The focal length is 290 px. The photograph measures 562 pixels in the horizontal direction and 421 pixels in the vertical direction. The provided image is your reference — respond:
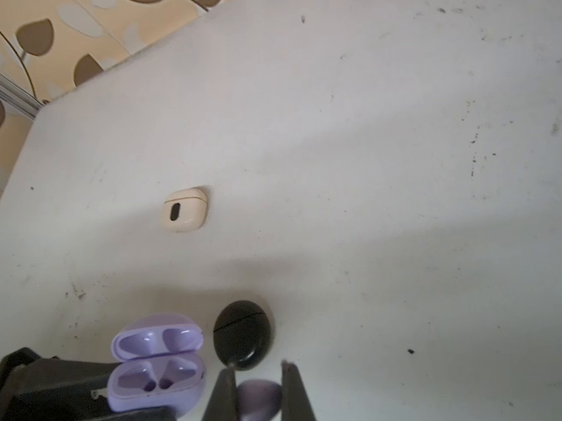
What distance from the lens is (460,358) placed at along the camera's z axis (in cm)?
18.7

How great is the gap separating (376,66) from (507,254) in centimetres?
19.9

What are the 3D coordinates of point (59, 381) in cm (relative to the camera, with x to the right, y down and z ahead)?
(-12.1, 8.7, 14.7)

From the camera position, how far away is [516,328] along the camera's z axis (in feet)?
0.601

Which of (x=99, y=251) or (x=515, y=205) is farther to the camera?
(x=99, y=251)

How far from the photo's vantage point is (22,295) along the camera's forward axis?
38.7 centimetres

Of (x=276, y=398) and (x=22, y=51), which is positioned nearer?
(x=276, y=398)

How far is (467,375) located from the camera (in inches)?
7.17

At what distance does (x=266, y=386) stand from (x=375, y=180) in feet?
0.668

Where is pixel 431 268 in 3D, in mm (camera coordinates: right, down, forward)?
(104, 38, 213)

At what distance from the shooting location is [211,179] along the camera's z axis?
1.087 feet

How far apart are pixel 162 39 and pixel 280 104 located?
0.347 metres

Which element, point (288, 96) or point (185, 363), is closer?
point (185, 363)

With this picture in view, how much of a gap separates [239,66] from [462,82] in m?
0.264

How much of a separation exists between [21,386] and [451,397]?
9.62 inches

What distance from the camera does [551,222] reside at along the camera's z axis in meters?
0.199

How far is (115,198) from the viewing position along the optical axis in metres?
0.391

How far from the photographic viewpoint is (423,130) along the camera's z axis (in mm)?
258

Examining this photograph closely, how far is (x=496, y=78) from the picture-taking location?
25.3 cm

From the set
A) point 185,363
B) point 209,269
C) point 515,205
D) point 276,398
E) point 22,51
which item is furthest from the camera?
point 22,51

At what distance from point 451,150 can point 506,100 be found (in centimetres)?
5.4

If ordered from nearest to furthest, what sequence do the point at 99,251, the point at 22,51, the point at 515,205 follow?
1. the point at 515,205
2. the point at 99,251
3. the point at 22,51

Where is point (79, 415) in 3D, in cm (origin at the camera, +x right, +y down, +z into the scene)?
(-11.6, 11.0, 15.5)
